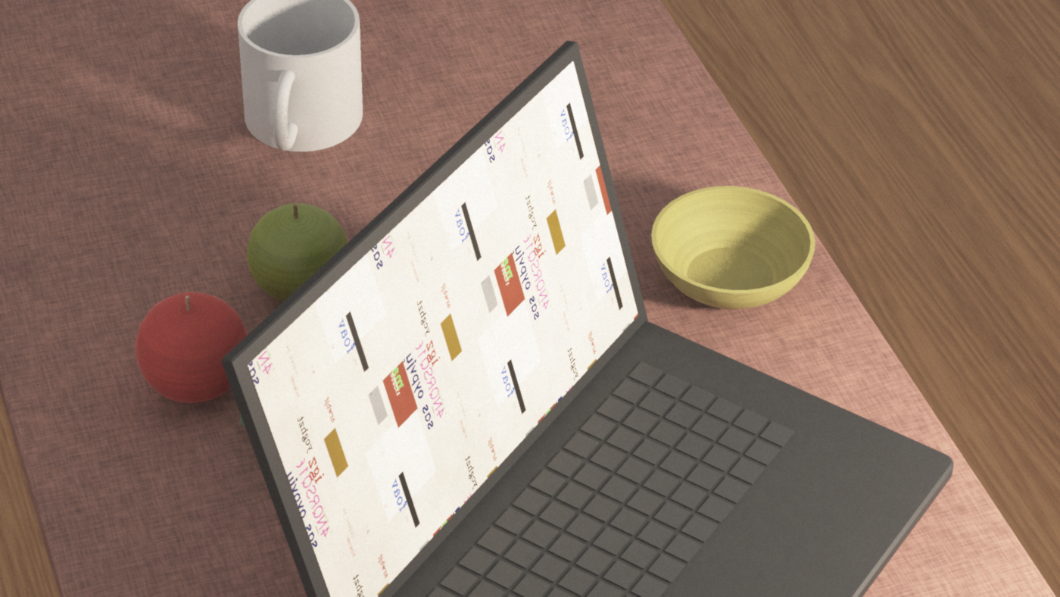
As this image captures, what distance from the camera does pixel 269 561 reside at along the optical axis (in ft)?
5.03

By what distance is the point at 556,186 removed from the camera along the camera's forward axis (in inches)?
61.83

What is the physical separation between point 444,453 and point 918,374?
138.0 cm

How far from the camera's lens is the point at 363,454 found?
57.33 inches

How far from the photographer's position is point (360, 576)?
4.824ft

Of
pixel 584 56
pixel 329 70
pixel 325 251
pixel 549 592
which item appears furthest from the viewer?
pixel 584 56

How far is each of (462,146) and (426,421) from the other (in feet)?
0.53

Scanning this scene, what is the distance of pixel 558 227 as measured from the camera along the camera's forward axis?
157.9cm

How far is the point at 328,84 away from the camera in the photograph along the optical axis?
5.849 feet

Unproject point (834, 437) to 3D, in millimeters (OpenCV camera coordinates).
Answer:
(188, 86, 1599)

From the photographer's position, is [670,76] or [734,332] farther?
[670,76]

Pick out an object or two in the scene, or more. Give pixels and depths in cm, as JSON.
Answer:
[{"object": "laptop", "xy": [547, 404], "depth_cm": 159.7}, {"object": "bowl", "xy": [732, 246], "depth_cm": 174.1}]

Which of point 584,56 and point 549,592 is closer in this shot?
point 549,592

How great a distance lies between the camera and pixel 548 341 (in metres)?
1.59

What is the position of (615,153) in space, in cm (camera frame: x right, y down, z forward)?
(6.0, -10.2, 181.9)

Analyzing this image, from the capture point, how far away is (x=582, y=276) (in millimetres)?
1608

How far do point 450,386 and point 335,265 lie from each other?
0.13 m

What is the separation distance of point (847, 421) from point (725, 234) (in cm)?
19.1
